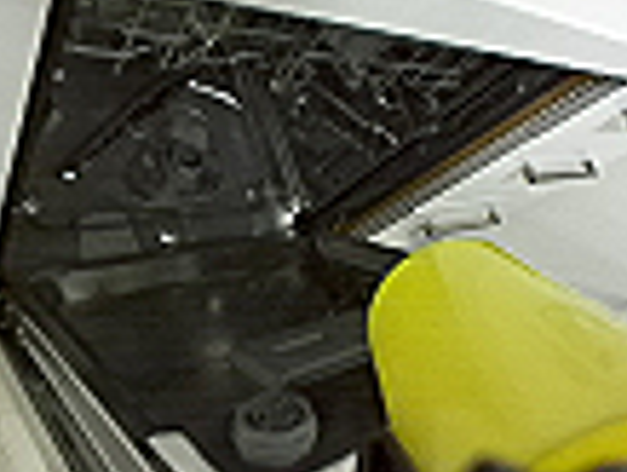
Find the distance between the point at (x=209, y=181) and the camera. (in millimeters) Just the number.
966
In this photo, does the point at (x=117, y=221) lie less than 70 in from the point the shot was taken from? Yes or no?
yes
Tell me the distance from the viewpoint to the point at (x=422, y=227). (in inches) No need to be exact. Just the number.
45
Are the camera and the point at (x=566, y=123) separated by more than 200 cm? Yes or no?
no
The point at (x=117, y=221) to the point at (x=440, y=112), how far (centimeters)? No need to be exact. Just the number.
58
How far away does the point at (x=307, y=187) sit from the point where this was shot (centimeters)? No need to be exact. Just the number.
107
